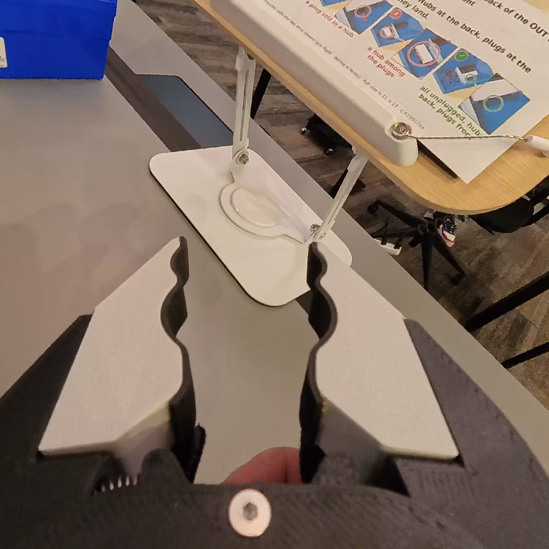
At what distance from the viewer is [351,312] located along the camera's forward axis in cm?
9.6

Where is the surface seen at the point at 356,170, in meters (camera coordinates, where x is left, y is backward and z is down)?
(-0.066, -0.293, -0.086)

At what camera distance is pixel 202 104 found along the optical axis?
508mm

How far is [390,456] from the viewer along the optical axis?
0.208 ft

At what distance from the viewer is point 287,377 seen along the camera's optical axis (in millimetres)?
288

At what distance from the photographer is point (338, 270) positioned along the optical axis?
11.5 centimetres

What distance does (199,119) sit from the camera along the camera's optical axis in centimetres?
48.0

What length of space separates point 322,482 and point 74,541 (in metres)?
0.04

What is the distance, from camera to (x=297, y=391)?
284 mm

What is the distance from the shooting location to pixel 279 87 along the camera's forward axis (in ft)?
9.28

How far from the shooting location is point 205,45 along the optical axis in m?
2.72

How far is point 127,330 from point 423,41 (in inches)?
10.71

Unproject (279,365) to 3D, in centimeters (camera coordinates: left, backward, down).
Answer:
(-0.2, -29.2, 7.7)

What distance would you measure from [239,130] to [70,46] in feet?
0.72

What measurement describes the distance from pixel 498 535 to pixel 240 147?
41.1 cm

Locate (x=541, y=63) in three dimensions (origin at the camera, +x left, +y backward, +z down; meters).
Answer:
(-0.164, -0.229, -0.131)
